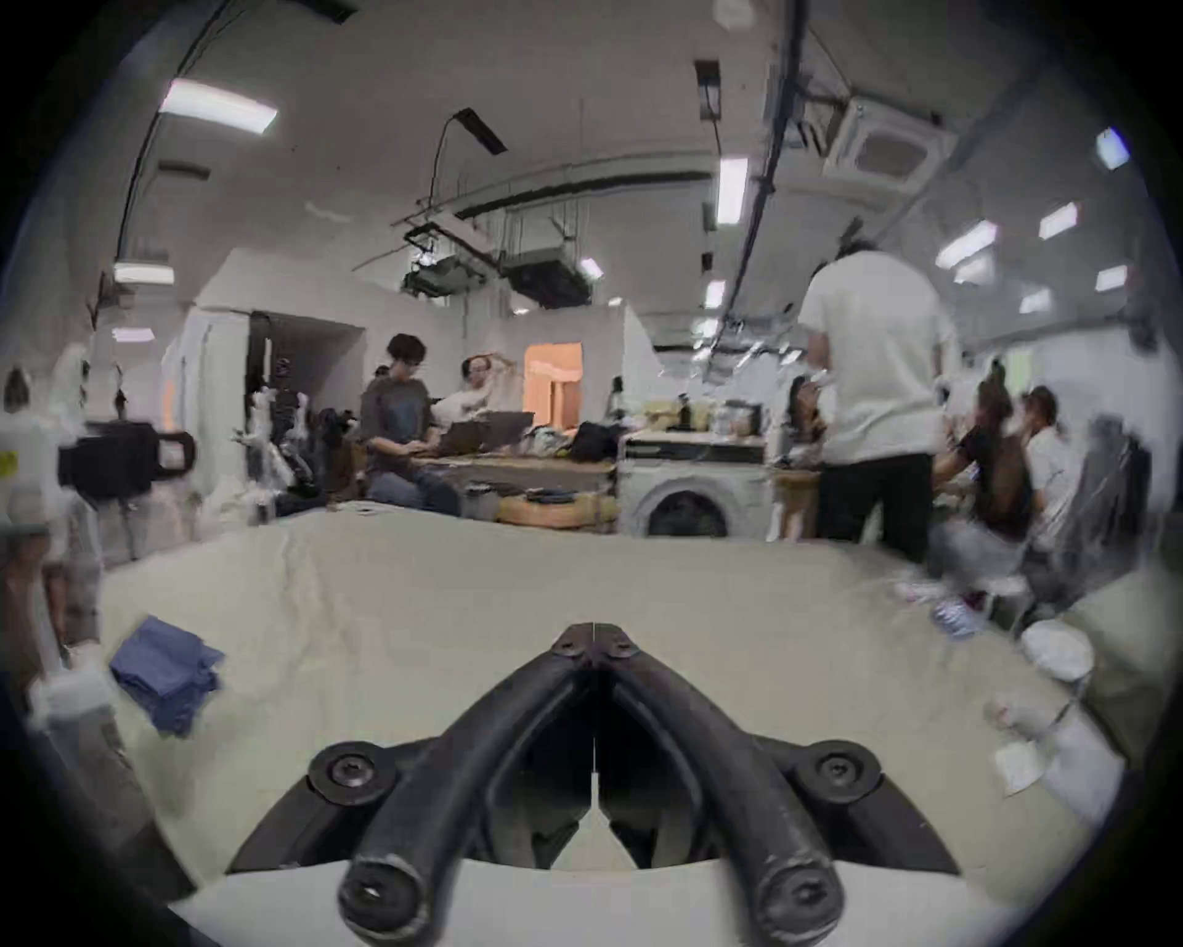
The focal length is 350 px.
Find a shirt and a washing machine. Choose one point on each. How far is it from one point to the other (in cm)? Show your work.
Shirt: at (881, 314), depth ≈ 75.8 cm
Washing machine: at (679, 481), depth ≈ 135.3 cm
Offset across the image ≈ 75.2 cm
Depth offset = 135.3 - 75.8 = 59.5 cm
Straight-line distance = √(offset across the image² + depth offset²) = √(75.2² + 59.5²) = 95.9 cm
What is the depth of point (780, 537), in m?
1.293
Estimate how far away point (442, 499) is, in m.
1.777
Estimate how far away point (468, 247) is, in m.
4.238
